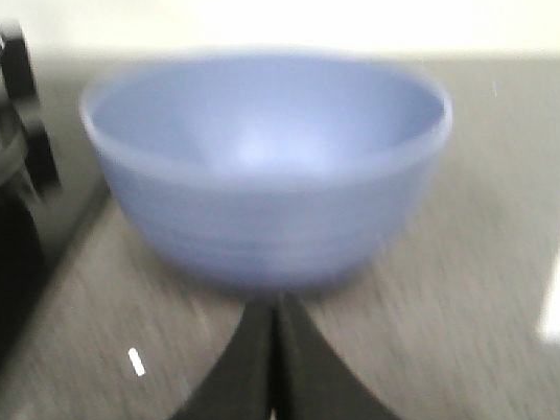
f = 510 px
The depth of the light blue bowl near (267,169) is 27.5 cm.
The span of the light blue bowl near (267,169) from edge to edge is 12.0 cm.
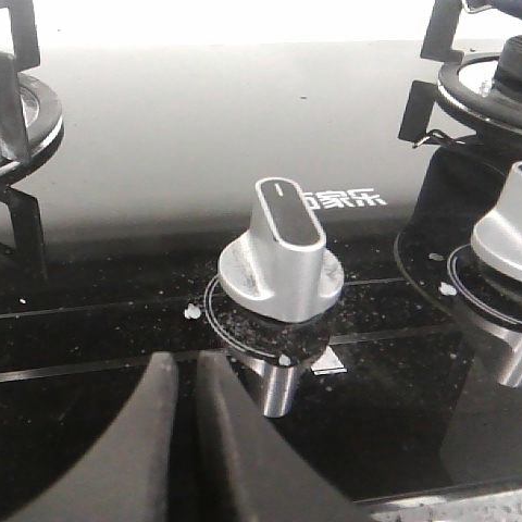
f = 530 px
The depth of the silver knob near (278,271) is 16.3 cm.
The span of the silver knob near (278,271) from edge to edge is 3.7 cm.
